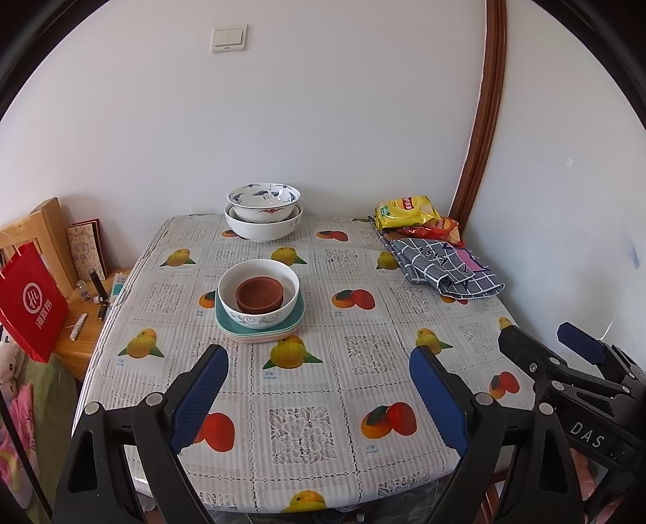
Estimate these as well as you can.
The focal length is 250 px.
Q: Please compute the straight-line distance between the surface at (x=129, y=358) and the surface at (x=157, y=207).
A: About 51.5 cm
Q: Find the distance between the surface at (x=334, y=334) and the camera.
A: About 39.9 cm
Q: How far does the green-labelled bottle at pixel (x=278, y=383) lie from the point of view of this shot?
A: I don't see the green-labelled bottle anywhere in the frame.
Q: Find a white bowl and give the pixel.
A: (x=258, y=321)
